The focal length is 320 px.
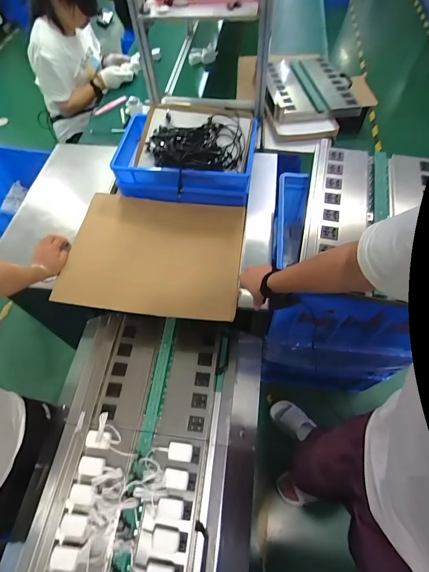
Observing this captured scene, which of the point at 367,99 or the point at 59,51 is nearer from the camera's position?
the point at 59,51

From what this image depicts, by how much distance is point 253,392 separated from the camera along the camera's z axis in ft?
4.83

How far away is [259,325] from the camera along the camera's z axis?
1.02 m

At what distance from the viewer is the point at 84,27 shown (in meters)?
1.39

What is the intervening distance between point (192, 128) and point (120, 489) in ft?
3.37

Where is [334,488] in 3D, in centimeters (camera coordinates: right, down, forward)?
(26.7, 45.3, 70.6)

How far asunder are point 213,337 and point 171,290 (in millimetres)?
206

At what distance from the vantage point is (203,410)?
0.88 metres

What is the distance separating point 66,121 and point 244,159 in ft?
3.60

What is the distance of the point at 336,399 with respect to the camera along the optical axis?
1.55m

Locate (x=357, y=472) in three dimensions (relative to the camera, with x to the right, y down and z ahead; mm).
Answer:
(293, 382, 646)

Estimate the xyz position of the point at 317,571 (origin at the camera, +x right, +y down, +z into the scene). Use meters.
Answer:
(0.387, 1.074, 1.185)

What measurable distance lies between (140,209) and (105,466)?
755 mm

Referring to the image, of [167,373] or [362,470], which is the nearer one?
[362,470]

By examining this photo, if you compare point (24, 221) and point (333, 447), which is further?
point (24, 221)

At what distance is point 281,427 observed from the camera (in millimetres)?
1418

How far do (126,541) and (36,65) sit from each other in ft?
5.64

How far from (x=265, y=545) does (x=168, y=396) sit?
2.930 ft

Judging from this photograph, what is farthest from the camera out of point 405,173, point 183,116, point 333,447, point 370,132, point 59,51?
point 370,132

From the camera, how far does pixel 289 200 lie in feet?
3.39

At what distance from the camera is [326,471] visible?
73.6 centimetres

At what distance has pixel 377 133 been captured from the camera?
2.42 m

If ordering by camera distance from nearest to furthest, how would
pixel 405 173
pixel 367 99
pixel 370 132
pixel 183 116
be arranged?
pixel 405 173
pixel 183 116
pixel 367 99
pixel 370 132
